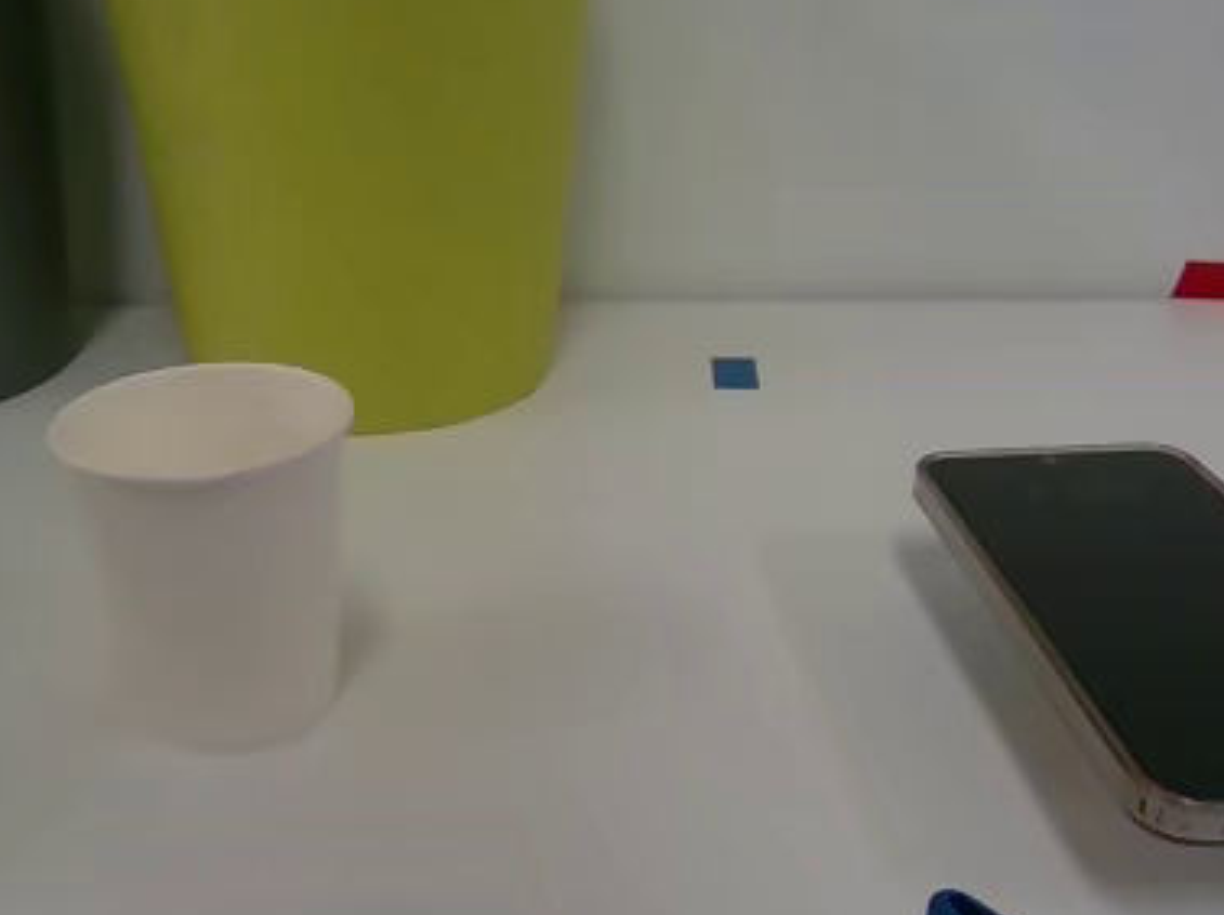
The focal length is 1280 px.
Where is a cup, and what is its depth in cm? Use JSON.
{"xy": [212, 524], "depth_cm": 28.2}
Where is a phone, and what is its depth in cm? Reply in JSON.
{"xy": [1124, 595], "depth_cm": 30.5}
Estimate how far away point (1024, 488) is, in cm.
35.5
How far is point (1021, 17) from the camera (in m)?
0.560
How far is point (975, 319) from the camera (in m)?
0.604
